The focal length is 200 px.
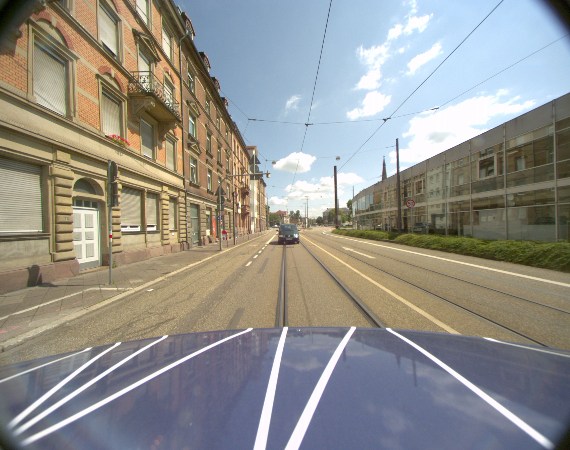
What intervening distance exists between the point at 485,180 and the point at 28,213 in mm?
21490

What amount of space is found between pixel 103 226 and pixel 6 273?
2.97 metres

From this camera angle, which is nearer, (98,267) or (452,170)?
(98,267)

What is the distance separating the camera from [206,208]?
58.9ft

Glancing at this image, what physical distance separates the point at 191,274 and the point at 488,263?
1138 centimetres

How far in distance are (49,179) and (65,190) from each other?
442 mm

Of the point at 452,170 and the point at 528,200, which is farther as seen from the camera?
the point at 452,170

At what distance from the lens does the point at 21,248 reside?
5.25 metres

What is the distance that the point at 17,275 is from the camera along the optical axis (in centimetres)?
507

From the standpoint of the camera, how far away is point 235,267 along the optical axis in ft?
27.6

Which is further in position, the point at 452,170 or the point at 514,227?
the point at 452,170

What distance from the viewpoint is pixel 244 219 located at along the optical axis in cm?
3395

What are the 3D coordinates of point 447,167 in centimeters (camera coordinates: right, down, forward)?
(1294, -480, 1601)

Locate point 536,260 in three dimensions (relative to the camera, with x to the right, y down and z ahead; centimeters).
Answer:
(812, 106, 649)

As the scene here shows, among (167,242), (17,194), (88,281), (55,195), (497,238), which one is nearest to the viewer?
(17,194)

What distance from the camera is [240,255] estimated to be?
38.6ft

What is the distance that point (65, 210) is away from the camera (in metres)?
6.20

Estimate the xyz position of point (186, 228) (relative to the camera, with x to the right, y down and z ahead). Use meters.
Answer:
(-6.73, 0.07, 13.57)

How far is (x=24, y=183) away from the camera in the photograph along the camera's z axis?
215 inches

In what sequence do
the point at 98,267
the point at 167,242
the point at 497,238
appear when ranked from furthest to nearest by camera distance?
the point at 497,238, the point at 167,242, the point at 98,267

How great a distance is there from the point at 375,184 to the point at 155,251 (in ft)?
91.7

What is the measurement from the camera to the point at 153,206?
10.7 m

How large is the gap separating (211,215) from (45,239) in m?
13.1
